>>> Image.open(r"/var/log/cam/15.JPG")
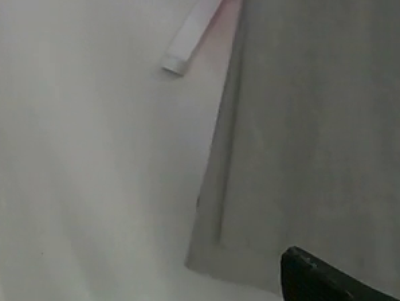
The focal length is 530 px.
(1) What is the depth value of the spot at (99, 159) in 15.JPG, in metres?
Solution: 0.583 meters
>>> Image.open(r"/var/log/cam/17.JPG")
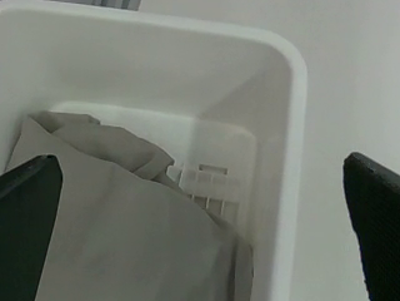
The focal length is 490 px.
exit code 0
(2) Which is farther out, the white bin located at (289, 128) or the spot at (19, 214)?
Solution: The white bin located at (289, 128)
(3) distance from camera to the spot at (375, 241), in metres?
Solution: 0.125 meters
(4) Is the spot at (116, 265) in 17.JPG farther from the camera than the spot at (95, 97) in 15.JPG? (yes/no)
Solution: No
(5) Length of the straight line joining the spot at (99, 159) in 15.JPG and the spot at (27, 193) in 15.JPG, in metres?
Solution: 0.090 meters
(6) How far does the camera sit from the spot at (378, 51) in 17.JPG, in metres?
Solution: 0.558 meters
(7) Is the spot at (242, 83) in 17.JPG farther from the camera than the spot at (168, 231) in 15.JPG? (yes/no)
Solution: No
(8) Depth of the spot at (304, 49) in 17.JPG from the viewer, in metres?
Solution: 0.562 meters
